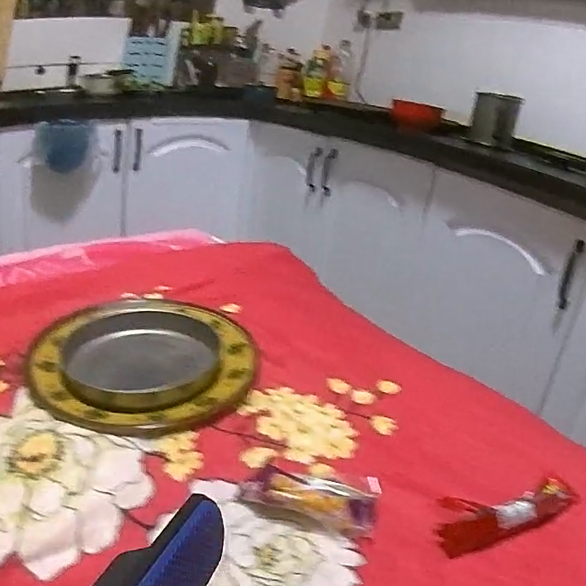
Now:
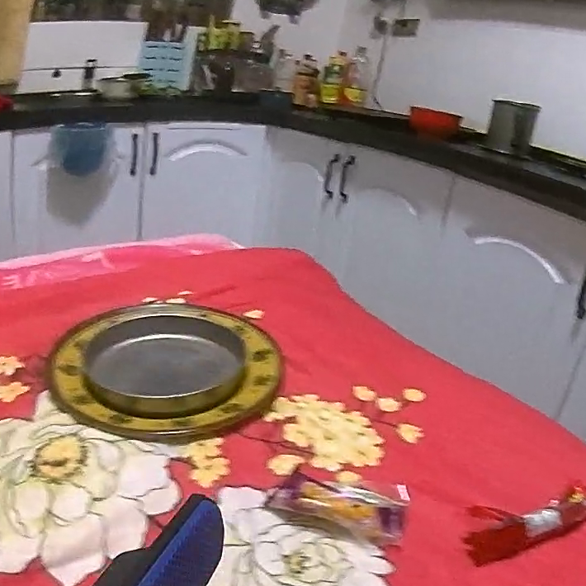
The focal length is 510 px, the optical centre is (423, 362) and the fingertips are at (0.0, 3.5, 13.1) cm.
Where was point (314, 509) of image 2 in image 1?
[285, 501]
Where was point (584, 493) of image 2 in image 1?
[559, 485]
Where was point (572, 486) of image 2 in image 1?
[546, 477]
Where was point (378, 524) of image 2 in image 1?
[349, 516]
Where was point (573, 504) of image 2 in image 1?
[547, 496]
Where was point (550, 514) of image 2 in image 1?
[524, 506]
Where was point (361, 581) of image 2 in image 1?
[332, 573]
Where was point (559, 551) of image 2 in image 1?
[533, 543]
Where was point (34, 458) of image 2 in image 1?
[11, 454]
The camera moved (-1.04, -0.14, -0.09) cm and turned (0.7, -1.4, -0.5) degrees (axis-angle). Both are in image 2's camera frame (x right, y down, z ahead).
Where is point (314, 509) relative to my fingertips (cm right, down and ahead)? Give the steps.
Match in image 1: (285, 501)
Lens distortion: too large to triangulate
Estimated depth ≈ 27.1 cm
Right of the camera ≈ -6.0 cm
Down from the camera ≈ 8.2 cm
From the fingertips = (right, down, depth) - fingertips = (-6.0, 8.2, 27.1) - (0.0, 3.5, 13.1) = (-6.0, 4.7, 14.0) cm
Between the fingers? no
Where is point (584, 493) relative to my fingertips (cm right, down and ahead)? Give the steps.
Match in image 1: (559, 485)
Lens distortion: too large to triangulate
Estimated depth ≈ 34.0 cm
Right of the camera ≈ 11.5 cm
Down from the camera ≈ 9.3 cm
From the fingertips = (right, down, depth) - fingertips = (11.5, 9.3, 34.0) - (0.0, 3.5, 13.1) = (11.5, 5.8, 20.9) cm
Between the fingers? no
